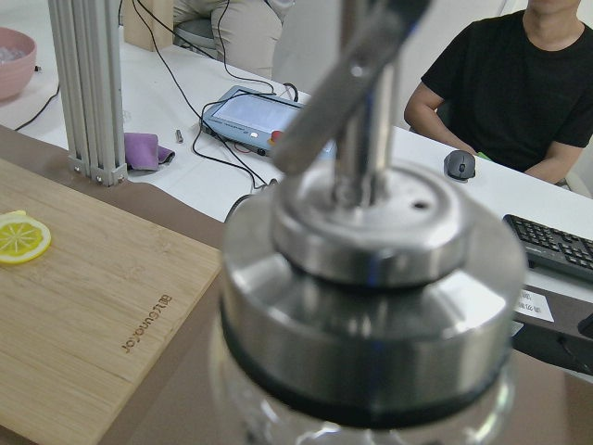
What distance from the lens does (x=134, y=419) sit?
347 mm

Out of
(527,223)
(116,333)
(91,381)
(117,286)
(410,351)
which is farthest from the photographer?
(527,223)

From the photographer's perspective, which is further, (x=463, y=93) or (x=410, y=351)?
(x=463, y=93)

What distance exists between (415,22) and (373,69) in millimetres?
18

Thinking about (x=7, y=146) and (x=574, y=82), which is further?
(x=574, y=82)

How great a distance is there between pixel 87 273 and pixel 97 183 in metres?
0.160

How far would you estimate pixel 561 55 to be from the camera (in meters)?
1.153

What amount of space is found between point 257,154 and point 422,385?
30.07 inches

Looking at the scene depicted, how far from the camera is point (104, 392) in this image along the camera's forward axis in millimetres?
342

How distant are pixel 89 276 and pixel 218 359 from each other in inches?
8.31

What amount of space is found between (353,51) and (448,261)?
0.076 metres

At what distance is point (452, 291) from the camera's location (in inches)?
5.84

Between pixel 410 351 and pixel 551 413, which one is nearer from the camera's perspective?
pixel 410 351

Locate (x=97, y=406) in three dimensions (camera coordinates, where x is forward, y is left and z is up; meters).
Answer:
(0.333, 0.156, -0.144)

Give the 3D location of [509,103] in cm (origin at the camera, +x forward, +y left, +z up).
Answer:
(123.6, -61.1, 34.0)

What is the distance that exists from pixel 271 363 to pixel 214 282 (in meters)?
0.332

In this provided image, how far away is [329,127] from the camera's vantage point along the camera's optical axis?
132mm

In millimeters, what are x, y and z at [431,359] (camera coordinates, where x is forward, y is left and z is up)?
(136, -42, -44)

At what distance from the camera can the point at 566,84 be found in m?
1.164

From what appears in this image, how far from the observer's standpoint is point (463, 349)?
0.141 metres

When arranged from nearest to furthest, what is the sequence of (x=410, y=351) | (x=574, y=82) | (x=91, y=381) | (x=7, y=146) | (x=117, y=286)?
(x=410, y=351) < (x=91, y=381) < (x=117, y=286) < (x=7, y=146) < (x=574, y=82)

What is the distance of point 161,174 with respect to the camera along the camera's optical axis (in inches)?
29.92

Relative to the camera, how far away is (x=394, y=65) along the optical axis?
0.425ft
